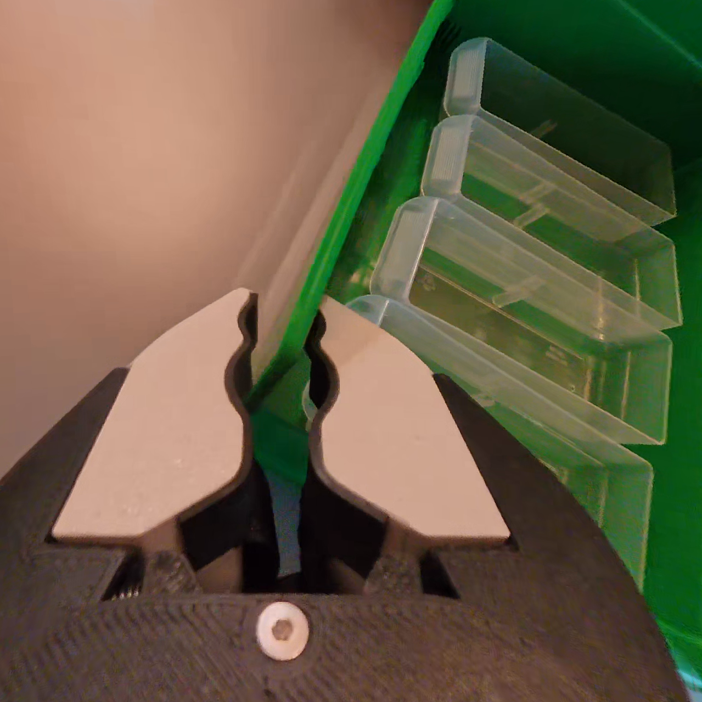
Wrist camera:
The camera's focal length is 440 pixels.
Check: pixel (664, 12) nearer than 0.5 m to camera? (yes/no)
yes
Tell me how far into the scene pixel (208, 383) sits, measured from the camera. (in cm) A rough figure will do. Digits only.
9
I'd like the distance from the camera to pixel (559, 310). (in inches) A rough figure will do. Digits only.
10
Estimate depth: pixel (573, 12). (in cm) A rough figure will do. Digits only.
25
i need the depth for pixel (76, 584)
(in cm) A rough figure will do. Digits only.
5
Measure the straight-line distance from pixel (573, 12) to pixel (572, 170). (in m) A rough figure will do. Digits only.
0.08
